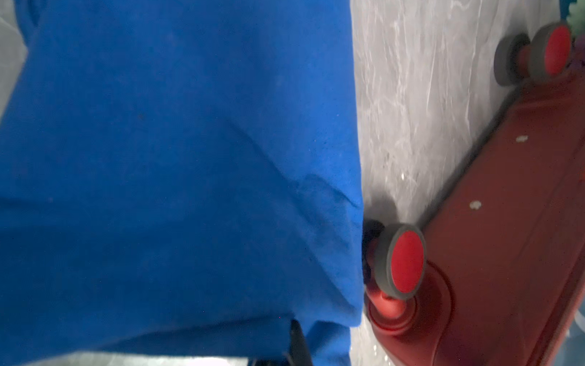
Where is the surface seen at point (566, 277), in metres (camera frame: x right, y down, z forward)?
(0.169, 0.055, 0.151)

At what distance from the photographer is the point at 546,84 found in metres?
0.31

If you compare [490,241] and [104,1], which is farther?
[490,241]

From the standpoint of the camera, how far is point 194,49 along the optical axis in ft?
0.40

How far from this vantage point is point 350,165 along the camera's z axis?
154mm

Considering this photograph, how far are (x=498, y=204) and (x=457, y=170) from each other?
8.2 centimetres

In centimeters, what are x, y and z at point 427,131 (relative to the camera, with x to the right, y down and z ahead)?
(14.1, -5.0, 26.2)

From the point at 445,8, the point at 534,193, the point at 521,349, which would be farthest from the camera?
the point at 445,8

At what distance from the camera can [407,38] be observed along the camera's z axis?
0.767 ft

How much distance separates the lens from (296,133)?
140mm

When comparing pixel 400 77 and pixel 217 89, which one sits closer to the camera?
pixel 217 89

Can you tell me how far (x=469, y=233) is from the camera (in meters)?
0.22

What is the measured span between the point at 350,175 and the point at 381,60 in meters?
0.12

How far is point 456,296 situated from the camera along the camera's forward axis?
18.6cm

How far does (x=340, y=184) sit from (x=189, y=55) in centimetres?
10.3

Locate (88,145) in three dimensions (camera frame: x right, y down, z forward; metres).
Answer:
(-0.089, -0.015, 0.104)

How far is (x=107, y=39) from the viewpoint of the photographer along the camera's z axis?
0.351ft

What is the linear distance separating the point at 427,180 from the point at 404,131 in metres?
0.06

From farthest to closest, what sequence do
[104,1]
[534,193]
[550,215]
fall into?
[534,193]
[550,215]
[104,1]

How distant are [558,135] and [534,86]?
0.387 ft

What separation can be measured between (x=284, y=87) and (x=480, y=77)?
0.939 feet

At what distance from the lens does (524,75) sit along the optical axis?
30.8 cm
